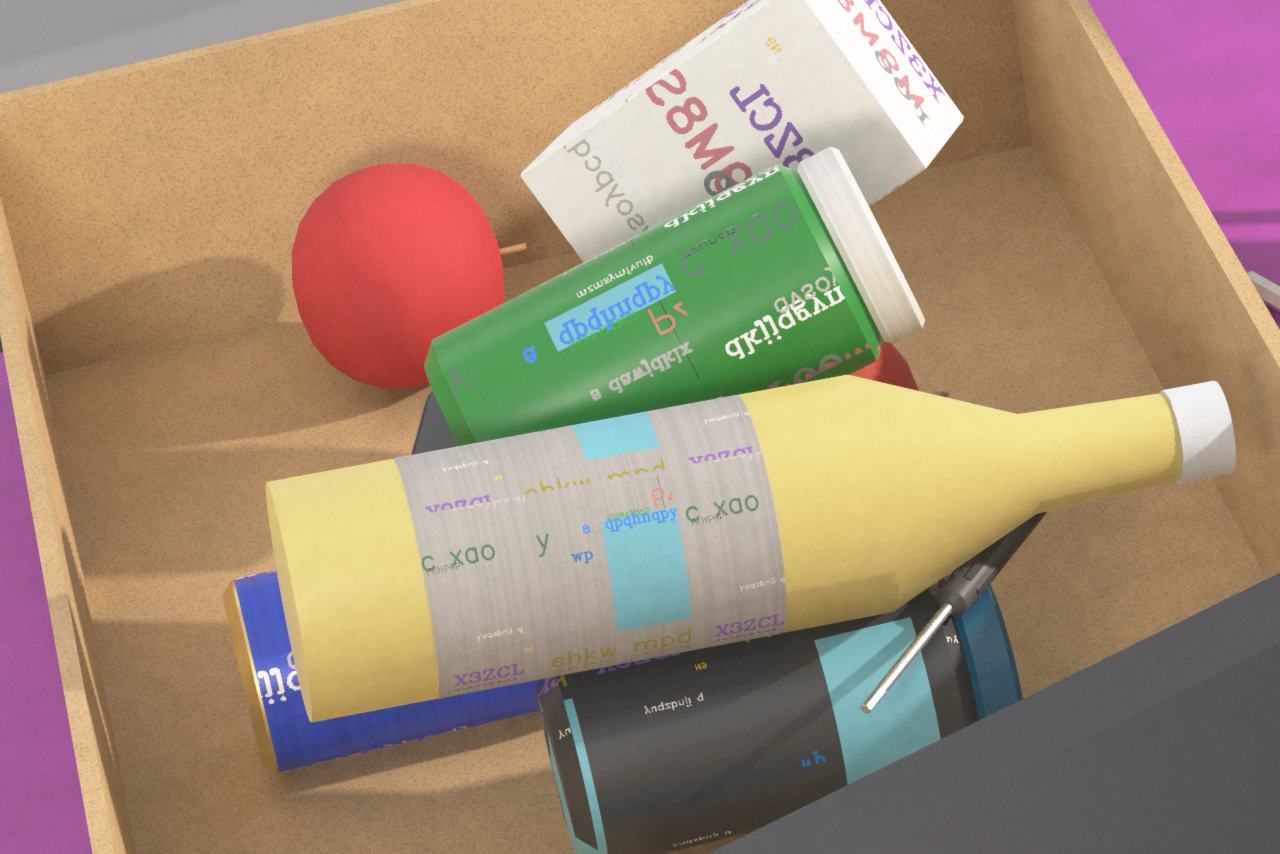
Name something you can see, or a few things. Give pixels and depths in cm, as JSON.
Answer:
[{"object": "bottle", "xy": [684, 528], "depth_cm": 171.9}, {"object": "jar", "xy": [761, 723], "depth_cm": 176.1}]

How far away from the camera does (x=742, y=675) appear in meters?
1.76

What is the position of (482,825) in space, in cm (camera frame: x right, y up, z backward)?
(-5.1, -13.0, -182.9)

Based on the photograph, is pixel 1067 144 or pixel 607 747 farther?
pixel 1067 144

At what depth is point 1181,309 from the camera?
6.286ft

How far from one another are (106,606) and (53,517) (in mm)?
166

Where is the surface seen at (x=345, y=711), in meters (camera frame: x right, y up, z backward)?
(-0.091, -0.088, -1.733)

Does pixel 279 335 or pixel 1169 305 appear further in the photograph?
pixel 279 335

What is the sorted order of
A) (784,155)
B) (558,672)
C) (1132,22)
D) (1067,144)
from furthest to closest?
(1132,22)
(1067,144)
(784,155)
(558,672)

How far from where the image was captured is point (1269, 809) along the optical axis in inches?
44.73

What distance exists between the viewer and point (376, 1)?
392.7 centimetres

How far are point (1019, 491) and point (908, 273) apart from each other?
13.45 inches

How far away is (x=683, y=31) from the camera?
82.67 inches

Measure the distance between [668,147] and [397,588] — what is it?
253 millimetres

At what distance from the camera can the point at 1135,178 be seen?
1945 mm

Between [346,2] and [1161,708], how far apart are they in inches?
112.69

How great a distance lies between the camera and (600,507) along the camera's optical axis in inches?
67.64

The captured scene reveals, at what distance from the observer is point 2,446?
6.854 feet
